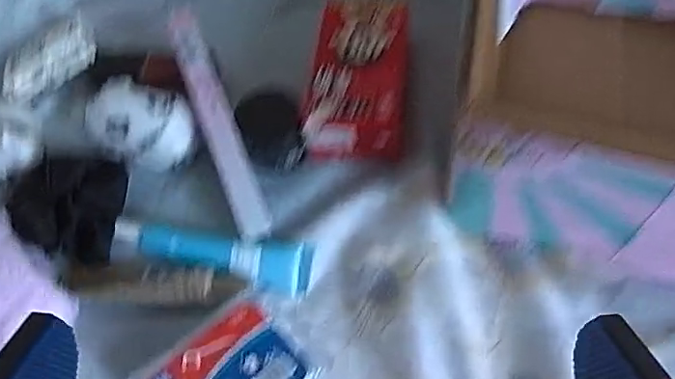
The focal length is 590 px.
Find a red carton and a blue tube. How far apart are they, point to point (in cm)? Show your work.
Red carton: pixel (358, 84), depth ~ 28.7 cm
Blue tube: pixel (277, 267), depth ~ 26.3 cm
Offset in the image plane ~ 9.3 cm
Depth offset = 28.7 - 26.3 = 2.4 cm
Straight-line distance = sqrt(offset in the image plane**2 + depth offset**2) = sqrt(9.3**2 + 2.4**2) = 9.6 cm
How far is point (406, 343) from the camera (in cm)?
24.4
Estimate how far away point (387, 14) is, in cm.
30.5
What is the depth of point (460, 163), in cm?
21.9
